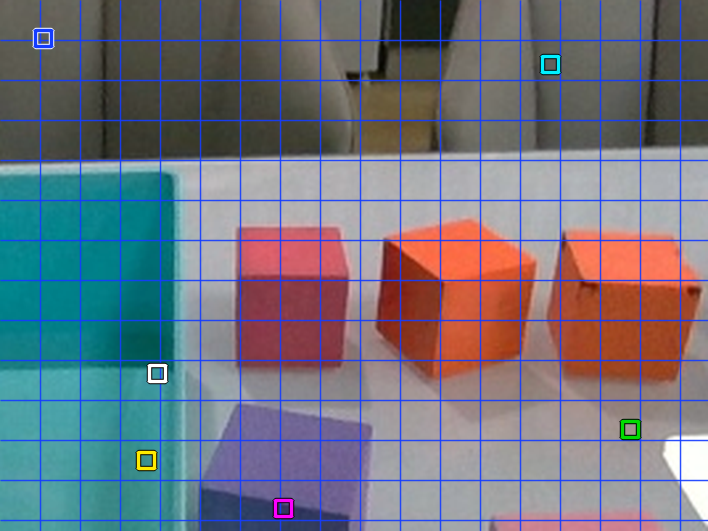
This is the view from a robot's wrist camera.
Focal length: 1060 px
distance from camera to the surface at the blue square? about 100.7 cm
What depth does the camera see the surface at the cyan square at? about 104.8 cm
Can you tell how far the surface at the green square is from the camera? about 55.7 cm
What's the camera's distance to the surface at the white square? about 56.2 cm
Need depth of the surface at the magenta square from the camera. about 38.6 cm
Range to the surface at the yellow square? about 49.5 cm
